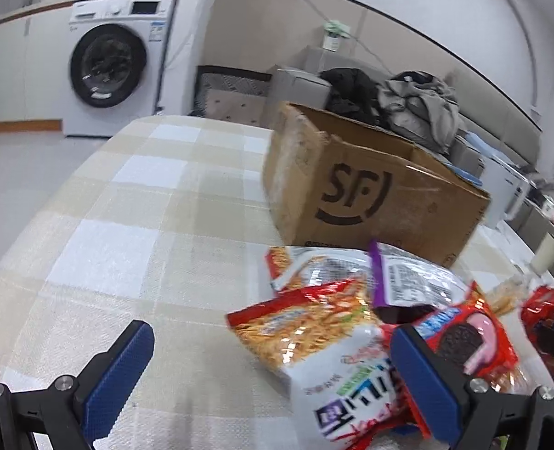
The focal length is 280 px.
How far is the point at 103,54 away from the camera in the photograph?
1.315 meters

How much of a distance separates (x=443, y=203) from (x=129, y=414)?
293 millimetres

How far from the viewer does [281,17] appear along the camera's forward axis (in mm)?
2007

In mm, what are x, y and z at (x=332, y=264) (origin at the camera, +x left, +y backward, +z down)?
(-40, -198, 28)

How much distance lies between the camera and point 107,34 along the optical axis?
1.168 metres

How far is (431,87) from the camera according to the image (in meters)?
1.949

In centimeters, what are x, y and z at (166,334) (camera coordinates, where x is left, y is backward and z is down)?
(7.0, -15.8, 6.8)

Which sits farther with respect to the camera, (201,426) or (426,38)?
(426,38)

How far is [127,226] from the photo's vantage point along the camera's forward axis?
9.46 inches

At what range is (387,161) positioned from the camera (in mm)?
206

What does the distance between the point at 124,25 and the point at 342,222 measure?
5.845 feet

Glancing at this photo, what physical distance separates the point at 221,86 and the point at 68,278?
242.0 centimetres

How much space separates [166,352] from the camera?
14.6 centimetres

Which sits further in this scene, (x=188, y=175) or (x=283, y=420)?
(x=188, y=175)

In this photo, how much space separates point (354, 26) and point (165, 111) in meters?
1.939

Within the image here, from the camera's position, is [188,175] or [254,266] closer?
[254,266]

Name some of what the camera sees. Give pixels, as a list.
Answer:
- red cookie packet (470, 344)

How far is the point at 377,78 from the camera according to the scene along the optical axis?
2.248m
